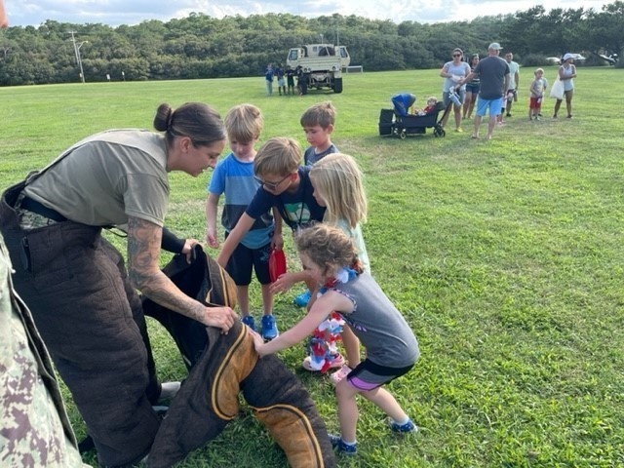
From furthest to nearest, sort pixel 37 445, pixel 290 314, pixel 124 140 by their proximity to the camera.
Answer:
pixel 290 314, pixel 124 140, pixel 37 445

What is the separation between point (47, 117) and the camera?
15.6 metres

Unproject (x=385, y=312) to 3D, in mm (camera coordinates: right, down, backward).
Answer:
(326, 348, -2316)

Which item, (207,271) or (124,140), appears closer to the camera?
(124,140)

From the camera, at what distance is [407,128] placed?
10.2 meters

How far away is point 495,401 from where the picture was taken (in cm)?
279

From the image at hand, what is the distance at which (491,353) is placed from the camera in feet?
10.5

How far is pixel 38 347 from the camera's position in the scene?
1.27m

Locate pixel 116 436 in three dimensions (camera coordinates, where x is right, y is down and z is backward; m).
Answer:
(-0.88, 0.91, -2.36)

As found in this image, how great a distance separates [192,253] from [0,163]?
7.70 m

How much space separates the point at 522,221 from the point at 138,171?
175 inches

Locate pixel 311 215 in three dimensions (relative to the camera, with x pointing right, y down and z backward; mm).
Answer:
(-3, -101, -2939)

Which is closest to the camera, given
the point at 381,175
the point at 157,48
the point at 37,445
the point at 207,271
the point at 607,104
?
the point at 37,445

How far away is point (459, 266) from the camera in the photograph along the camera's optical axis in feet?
14.4

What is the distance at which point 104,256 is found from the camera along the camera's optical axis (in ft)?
7.68

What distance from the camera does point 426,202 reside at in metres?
6.23

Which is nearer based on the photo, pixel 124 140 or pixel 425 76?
pixel 124 140

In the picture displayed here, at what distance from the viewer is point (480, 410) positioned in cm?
272

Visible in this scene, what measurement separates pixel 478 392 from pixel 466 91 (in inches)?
422

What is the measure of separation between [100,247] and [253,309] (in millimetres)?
1706

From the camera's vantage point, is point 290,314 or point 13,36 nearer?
point 290,314

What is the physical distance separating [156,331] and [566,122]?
428 inches

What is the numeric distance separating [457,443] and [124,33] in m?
81.0
